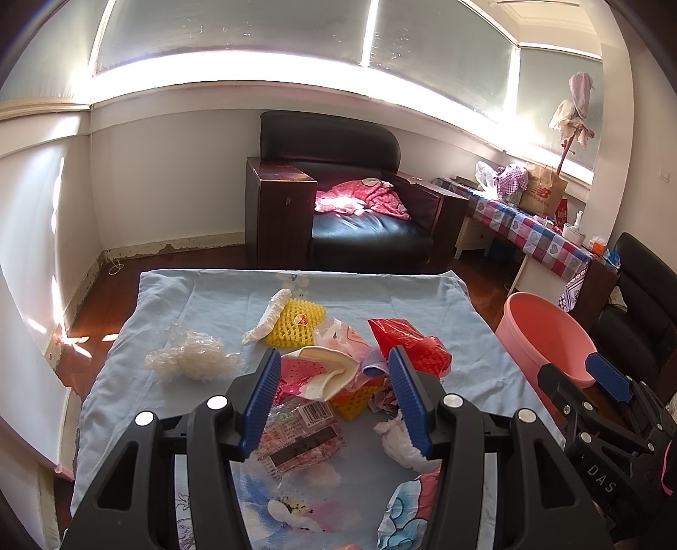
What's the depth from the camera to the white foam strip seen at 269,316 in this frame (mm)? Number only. 292
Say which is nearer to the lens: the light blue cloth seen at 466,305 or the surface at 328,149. light blue cloth seen at 466,305
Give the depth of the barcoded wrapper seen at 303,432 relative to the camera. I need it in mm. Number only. 167
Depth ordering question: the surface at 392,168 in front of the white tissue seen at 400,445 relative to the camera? No
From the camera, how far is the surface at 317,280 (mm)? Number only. 387
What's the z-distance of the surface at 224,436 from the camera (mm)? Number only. 62
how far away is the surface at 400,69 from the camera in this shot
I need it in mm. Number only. 1172
